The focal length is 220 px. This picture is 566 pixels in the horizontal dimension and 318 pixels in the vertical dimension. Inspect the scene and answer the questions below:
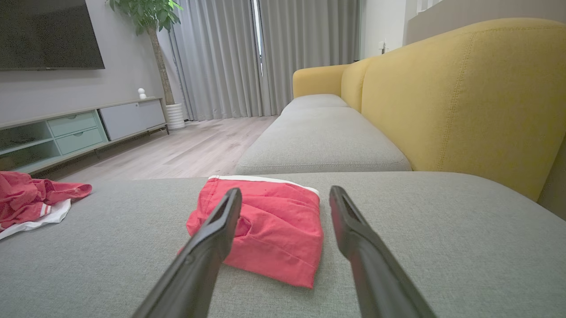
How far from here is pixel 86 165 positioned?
2.013 metres

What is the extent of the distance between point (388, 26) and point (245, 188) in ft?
7.285

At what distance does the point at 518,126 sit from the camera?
1.620ft

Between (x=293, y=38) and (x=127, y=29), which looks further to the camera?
(x=293, y=38)

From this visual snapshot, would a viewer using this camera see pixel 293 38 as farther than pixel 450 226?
Yes

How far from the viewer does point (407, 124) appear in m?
0.734

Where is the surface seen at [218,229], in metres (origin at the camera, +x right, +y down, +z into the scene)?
(-0.024, 0.026, 0.080)

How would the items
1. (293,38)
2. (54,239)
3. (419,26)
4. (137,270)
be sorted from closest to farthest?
(137,270)
(54,239)
(419,26)
(293,38)

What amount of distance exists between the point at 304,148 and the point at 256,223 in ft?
1.701

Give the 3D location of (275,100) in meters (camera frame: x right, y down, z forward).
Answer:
(-0.130, -0.964, 3.748)

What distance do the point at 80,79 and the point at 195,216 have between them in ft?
9.536

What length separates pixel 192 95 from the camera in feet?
12.767

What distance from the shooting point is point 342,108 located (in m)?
1.468

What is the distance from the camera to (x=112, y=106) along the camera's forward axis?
2.176 meters

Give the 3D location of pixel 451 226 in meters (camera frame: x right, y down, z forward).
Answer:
(0.225, 0.090, 0.282)

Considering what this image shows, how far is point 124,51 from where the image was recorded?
276.9 centimetres

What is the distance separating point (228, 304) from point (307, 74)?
9.252ft

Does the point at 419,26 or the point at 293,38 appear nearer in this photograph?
the point at 419,26

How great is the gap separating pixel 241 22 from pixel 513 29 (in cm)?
365.3

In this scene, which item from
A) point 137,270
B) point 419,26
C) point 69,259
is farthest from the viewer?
point 419,26

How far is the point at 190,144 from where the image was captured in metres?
2.415

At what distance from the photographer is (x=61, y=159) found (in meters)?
1.696

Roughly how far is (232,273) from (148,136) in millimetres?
3282
